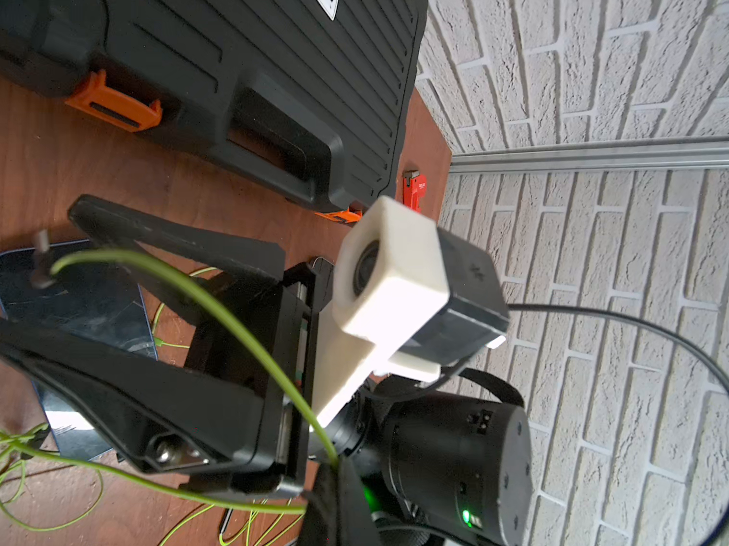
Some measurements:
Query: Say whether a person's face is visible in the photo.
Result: No, there is no face visible in the photo.
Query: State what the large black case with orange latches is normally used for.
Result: Storing and carrying tools or equipment
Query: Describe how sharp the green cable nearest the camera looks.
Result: Slightly blurry
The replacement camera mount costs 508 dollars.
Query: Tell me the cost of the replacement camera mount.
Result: The replacement camera mount costs 508 dollars.
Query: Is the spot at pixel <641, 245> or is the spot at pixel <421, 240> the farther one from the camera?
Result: spot at pixel <641, 245>
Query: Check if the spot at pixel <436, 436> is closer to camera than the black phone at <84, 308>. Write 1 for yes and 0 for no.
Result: 1
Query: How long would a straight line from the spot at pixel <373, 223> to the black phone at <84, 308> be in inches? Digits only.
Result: 8.8
